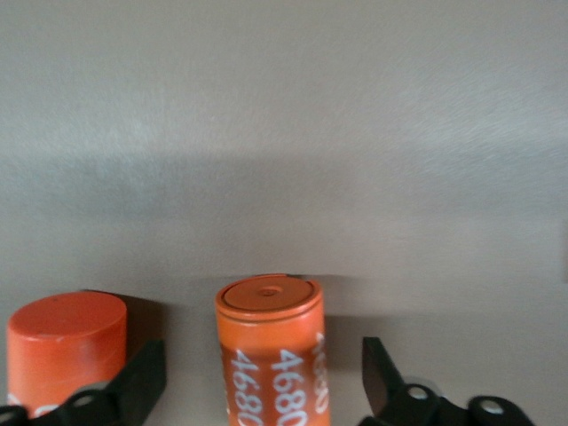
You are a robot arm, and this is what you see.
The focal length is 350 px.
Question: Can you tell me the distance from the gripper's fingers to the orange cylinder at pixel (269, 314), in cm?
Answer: Approximately 4.3cm

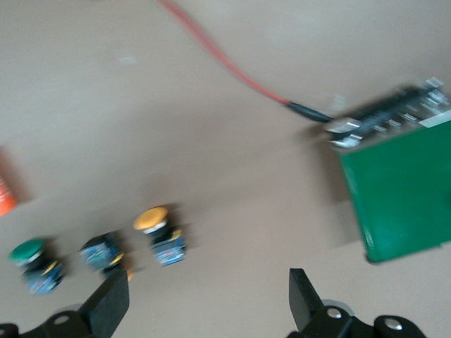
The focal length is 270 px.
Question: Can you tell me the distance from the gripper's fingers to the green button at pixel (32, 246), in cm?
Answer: Approximately 35.5cm

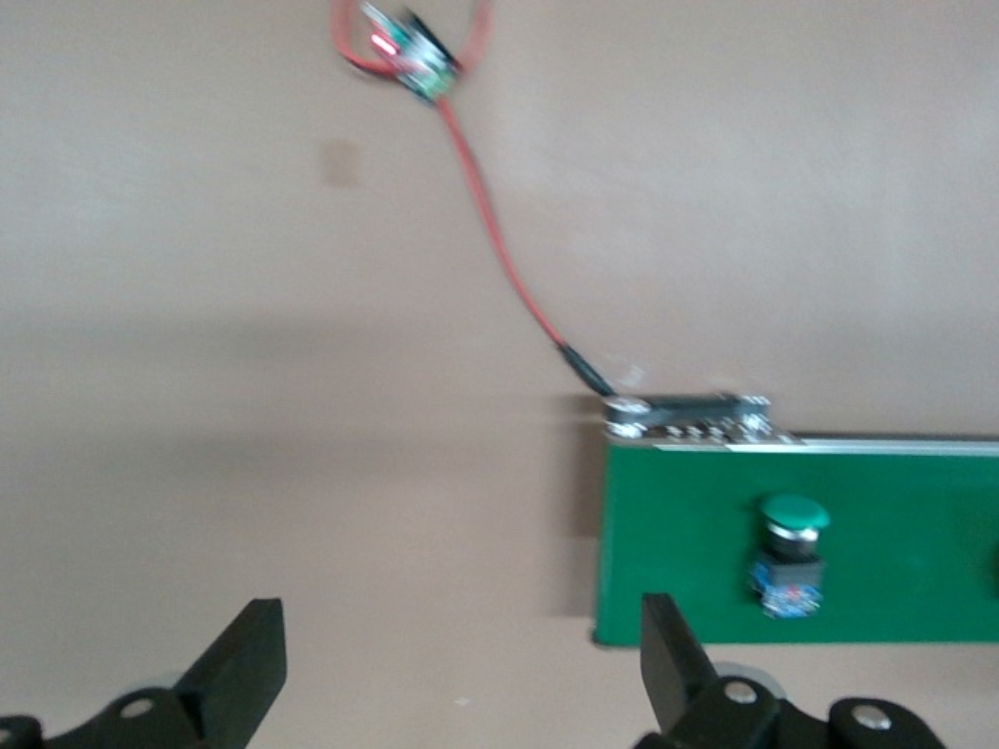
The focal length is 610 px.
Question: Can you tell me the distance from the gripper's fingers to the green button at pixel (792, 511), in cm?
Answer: Approximately 32.1cm

